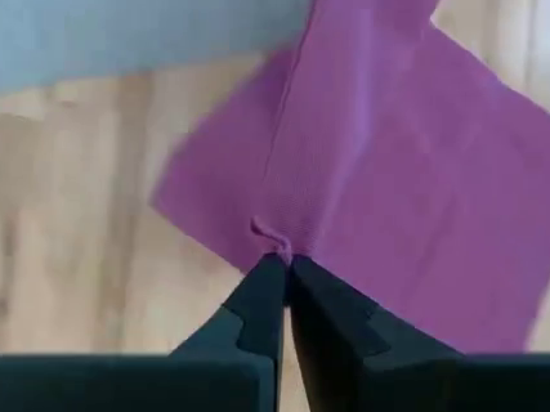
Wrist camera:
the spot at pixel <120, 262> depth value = 24.8 centimetres
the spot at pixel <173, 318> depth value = 25.8 centimetres
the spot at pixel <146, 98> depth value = 25.4 centimetres
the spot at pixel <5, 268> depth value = 22.9 centimetres
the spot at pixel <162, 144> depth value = 25.7 centimetres
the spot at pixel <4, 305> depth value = 22.9 centimetres
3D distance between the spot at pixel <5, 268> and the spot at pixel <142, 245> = 7.7 centimetres
